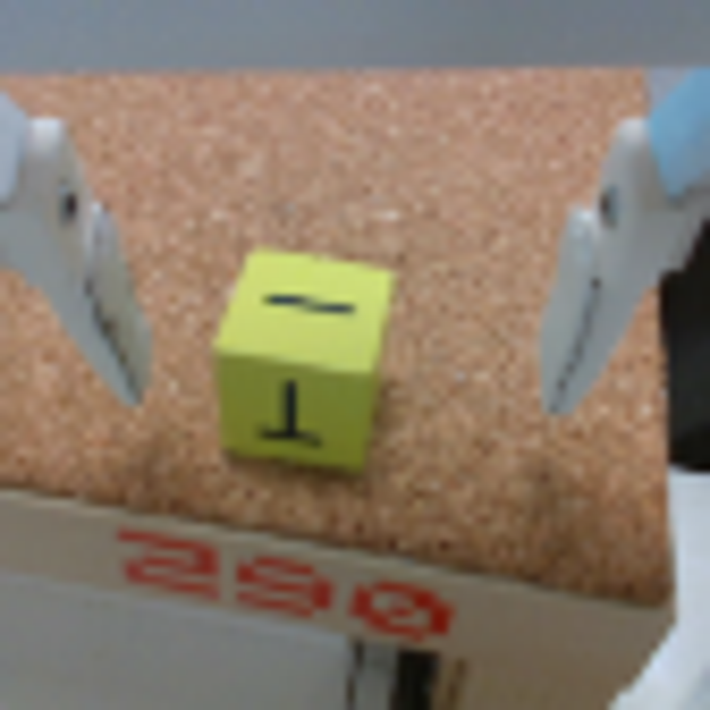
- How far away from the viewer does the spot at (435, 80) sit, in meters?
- 0.330m from the camera.
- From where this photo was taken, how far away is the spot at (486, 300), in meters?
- 0.248m from the camera.
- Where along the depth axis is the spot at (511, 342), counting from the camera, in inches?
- The depth is 9.3in.
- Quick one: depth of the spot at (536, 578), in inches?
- About 7.5in.
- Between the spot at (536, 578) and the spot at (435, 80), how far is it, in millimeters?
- Around 205mm.
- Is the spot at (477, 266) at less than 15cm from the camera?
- nope
